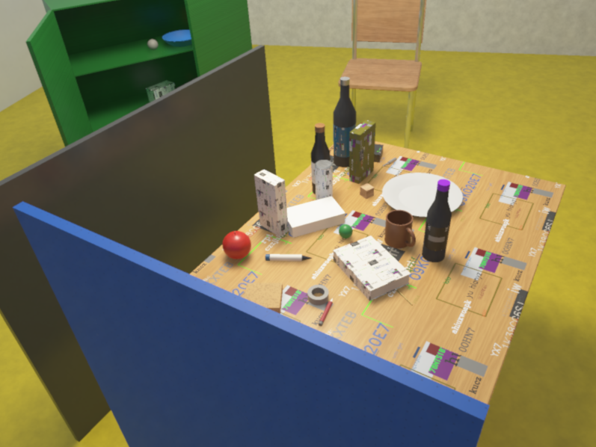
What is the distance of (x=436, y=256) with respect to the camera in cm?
130.6

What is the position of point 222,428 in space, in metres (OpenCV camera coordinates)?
(-0.136, 0.371, 0.906)

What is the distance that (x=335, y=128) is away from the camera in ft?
5.435

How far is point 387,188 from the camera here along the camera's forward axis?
1578 mm

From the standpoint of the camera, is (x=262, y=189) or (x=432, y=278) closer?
(x=432, y=278)

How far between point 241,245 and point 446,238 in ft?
1.750

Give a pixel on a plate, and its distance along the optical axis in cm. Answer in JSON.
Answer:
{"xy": [417, 193], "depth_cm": 157.2}

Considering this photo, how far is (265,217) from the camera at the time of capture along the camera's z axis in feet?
4.748

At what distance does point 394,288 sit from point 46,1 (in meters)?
1.872

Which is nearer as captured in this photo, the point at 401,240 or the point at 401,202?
the point at 401,240

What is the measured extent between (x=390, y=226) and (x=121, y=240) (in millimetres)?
831

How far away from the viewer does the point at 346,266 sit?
50.42 inches

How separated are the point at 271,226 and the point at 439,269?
1.567 ft

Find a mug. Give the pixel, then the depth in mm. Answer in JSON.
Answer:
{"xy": [399, 232], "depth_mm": 1340}

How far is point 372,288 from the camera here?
1207 mm

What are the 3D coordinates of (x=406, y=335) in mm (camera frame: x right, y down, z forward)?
(245, 253, 1133)

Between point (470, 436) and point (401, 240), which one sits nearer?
point (470, 436)

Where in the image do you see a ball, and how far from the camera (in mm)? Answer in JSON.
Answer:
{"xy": [345, 231], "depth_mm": 1393}

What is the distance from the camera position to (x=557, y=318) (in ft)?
6.479

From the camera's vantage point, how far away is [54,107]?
1.792 meters
